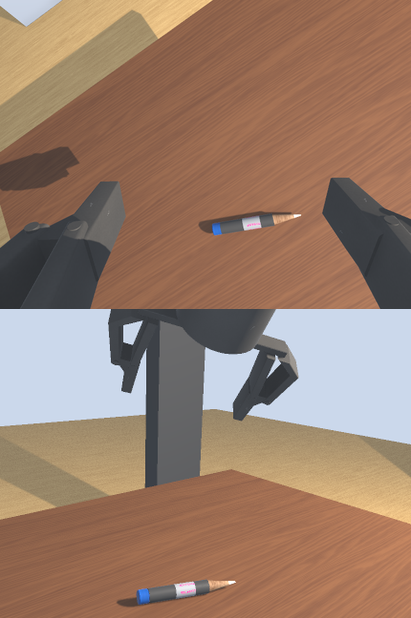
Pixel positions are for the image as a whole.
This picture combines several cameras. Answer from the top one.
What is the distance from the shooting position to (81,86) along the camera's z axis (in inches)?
49.16

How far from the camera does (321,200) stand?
305 millimetres

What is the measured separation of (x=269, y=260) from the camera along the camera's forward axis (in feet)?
0.990

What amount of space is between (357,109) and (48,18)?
1.701 m

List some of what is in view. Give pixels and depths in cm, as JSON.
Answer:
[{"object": "marker", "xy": [249, 223], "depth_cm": 30.3}]

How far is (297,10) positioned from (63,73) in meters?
1.283

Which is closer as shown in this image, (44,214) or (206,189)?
(206,189)

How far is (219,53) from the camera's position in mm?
384

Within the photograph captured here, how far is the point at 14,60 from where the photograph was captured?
140.2 centimetres

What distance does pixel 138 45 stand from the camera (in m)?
1.231

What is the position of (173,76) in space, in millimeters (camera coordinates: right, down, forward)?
(-51, -123, 394)

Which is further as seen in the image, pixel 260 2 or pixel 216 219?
pixel 260 2

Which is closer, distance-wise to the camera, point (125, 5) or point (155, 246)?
point (155, 246)

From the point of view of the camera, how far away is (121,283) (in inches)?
13.18

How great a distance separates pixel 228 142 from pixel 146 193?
0.138 meters

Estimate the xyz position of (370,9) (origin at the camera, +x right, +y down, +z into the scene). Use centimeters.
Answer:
(22.9, -20.0, 34.8)

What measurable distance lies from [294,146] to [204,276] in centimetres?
20.1

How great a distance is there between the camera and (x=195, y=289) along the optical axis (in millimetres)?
313
